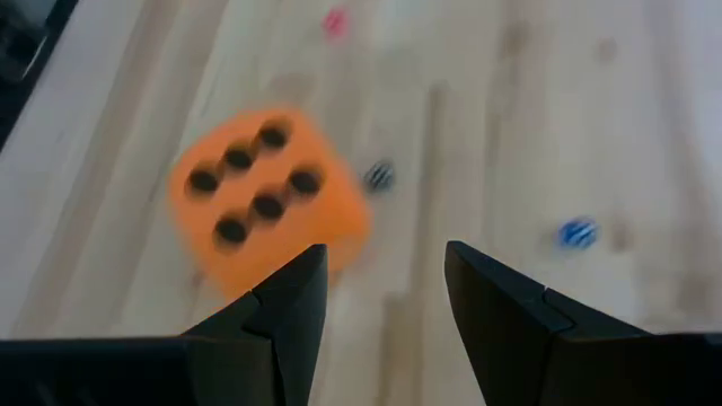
How far past the fingertips, in the pointing direction, is the orange die located at (265, 196)? Tell me briefly. Still 5.6 cm.
Looking at the image, how far left or right of the fingertips is the orange die located at (265, 196)? Tell me briefly. 5.1 cm left or so.
